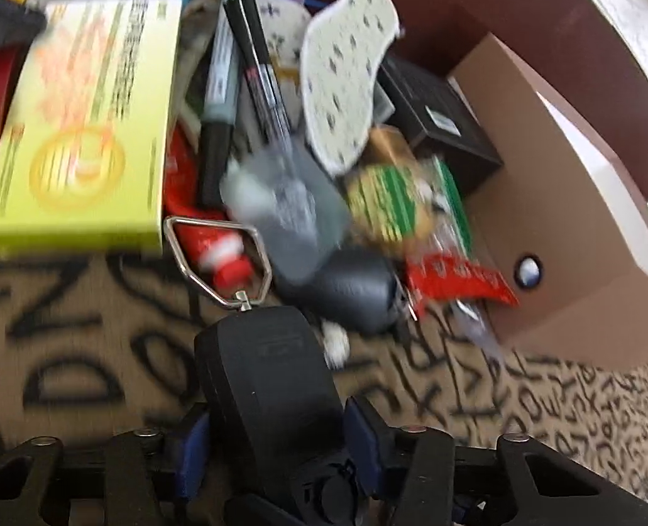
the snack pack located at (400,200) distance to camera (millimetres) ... 243
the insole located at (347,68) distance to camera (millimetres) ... 276
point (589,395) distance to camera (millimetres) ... 377
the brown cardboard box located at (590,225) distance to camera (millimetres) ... 275
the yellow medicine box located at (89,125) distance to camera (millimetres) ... 152
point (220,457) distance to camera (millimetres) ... 150
